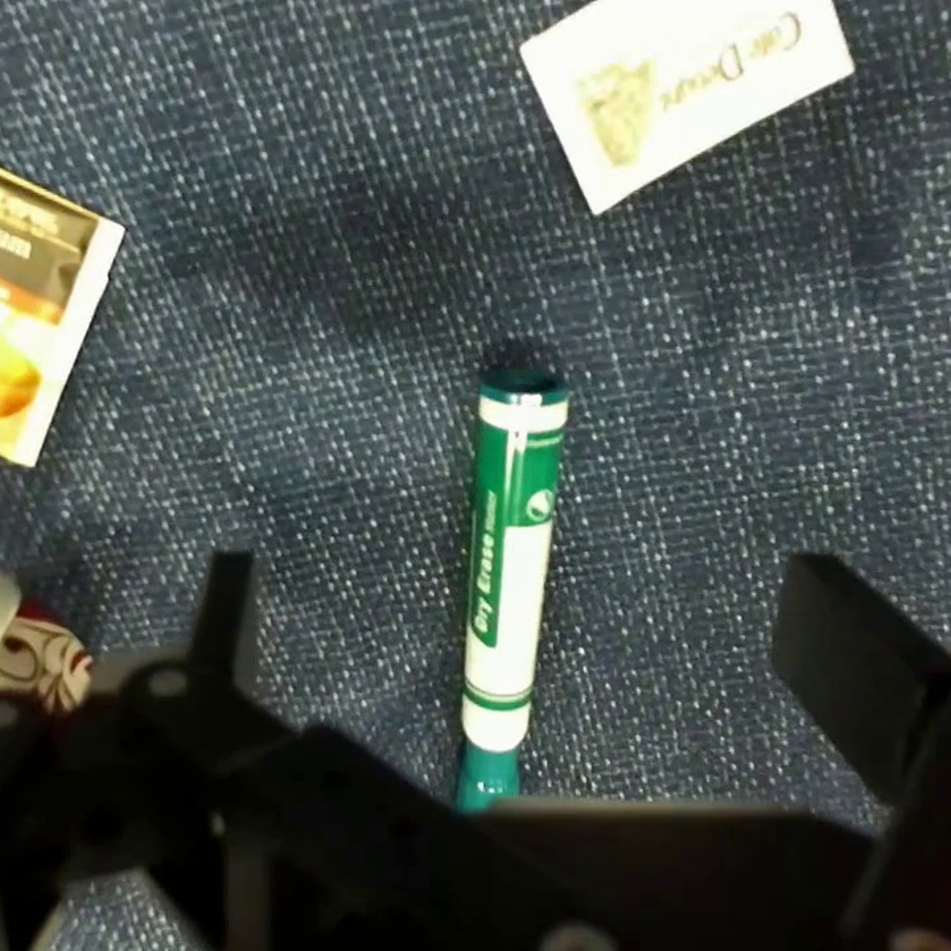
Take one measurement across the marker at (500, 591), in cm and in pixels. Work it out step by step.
Real span ≈ 1.7 cm
Edge pixels: (469, 589), (543, 594)
Span in pixels = √((543 − 469)² + (594 − 589)²) = 74 px
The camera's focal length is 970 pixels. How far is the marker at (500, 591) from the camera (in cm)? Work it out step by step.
Depth = focal length × real span ÷ span in pixels = 970 × 1.7 ÷ 74 = 22.3 cm
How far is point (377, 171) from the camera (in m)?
0.207
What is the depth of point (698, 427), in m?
0.228
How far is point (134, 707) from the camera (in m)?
0.111
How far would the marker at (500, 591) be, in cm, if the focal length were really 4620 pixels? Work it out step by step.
Depth = focal length × real span ÷ span in pixels = 4620 × 1.7 ÷ 74 = 106.1 cm
